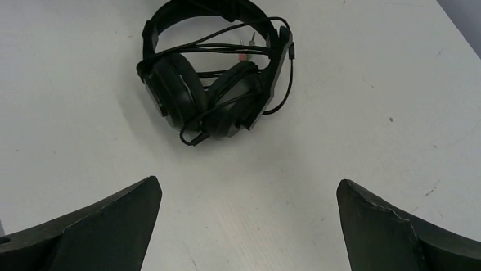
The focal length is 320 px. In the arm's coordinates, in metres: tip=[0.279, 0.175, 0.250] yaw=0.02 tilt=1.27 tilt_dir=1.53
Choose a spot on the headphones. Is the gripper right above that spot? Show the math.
Headphones: pixel (217, 110)
Where the gripper would land: (216, 239)
Gap right in the picture ≈ -0.012 m
Gap up in the picture ≈ 0.120 m
Picture right, in the arm's axes = (cos(yaw), sin(yaw)) = (cos(0.02), sin(0.02)) = (1.000, 0.020)
Picture up, in the arm's axes = (-sin(yaw), cos(yaw)) = (-0.020, 1.000)
Move = gap right * picture right + gap up * picture up = -0.012 * (1.000, 0.020) + 0.120 * (-0.020, 1.000) = (-0.014, 0.120) m
New position = tip + move = (0.279, 0.175) + (-0.014, 0.120) = (0.265, 0.295) m
Distance to move = sqrt((-0.014)^2 + 0.120^2) = 0.121 m
Lined up (within 0.02 m)? 0.121 >= 0.02, so no
